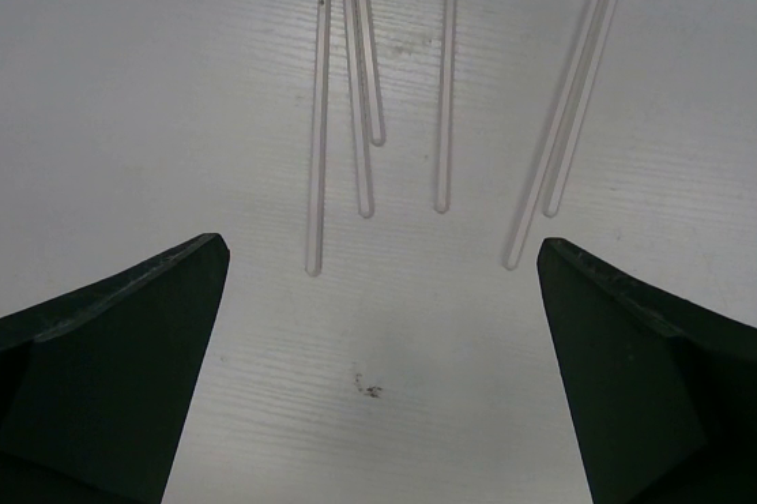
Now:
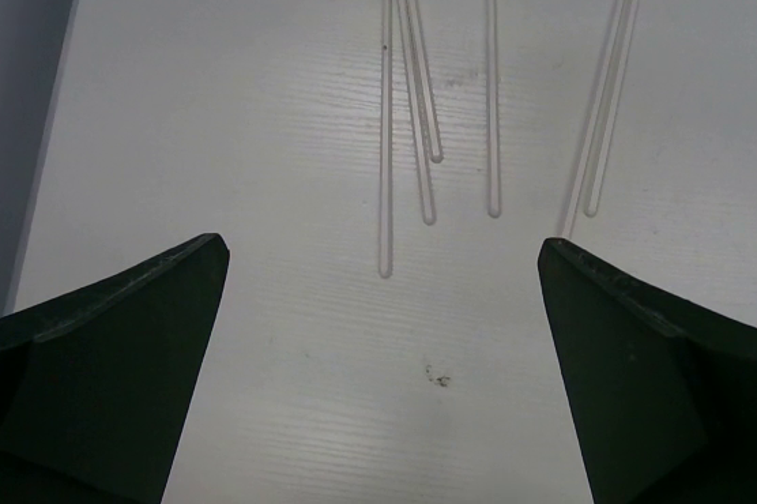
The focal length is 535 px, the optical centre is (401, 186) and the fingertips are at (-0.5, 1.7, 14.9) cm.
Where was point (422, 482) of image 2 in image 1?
[347, 496]
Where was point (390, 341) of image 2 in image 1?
[316, 346]
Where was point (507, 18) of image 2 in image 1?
out of view
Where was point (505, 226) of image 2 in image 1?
[452, 223]
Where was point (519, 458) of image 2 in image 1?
[452, 472]
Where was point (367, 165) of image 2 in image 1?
[296, 144]
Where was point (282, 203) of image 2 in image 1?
[196, 185]
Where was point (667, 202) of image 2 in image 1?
[636, 204]
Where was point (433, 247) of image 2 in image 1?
[369, 243]
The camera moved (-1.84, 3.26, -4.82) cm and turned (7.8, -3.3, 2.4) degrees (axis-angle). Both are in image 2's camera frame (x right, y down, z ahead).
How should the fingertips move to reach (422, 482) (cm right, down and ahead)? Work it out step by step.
Same point in image 1: (347, 496)
Lens distortion: small
Without the rotation = (347, 496) rotated by (-7.8, 3.3, -2.4) degrees = (390, 602)
Parallax in y = 602 - 482 = 120 px
Pixels from centre = 602 - 186 = 416 px
Depth = (focal length * move down - pixels from centre * move ahead) / parallax = (535 * 3.26 - 416 * (-4.82)) / 120 = (1744.1 - (-2005.12)) / 120 = 3749.22 / 120 = 31.2 cm
Right of the camera ~ 1.2 cm
Down from the camera ~ 17.5 cm
Offset = (right, down, depth) - fingertips = (1.2, 17.5, 31.2) - (-0.5, 1.7, 14.9) = (1.7, 15.8, 16.3) cm
Between the fingers? no
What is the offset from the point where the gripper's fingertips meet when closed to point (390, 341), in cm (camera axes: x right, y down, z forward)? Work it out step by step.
Same point in image 1: (316, 346)
Lens distortion: small
Without the rotation = (316, 346) rotated by (-7.8, 3.3, -2.4) degrees = (352, 431)
Parallax in y = 431 - 341 = 90 px
Pixels from centre = 431 - 186 = 245 px
Depth = (focal length * move down - pixels from centre * move ahead) / parallax = (535 * 3.26 - 245 * (-4.82)) / 90 = (1744.1 - (-1180.9)) / 90 = 2925 / 90 = 32.5 cm
Right of the camera = (x - centre x) * depth / focal length = (390 - 401) * 32.5 / 535 = -0.7 cm
Down from the camera = (y - centre y) * depth / focal length = (341 - 186) * 32.5 / 535 = 9.4 cm
Offset = (right, down, depth) - fingertips = (-0.7, 9.4, 32.5) - (-0.5, 1.7, 14.9) = (-0.2, 7.7, 17.6) cm
Between the fingers? no
